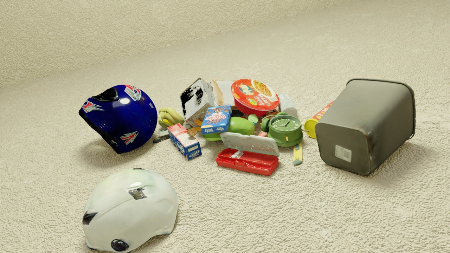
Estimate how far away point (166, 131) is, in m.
1.295
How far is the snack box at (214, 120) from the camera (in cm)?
109.3
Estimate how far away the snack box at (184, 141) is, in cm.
118.0
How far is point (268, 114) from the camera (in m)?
1.240
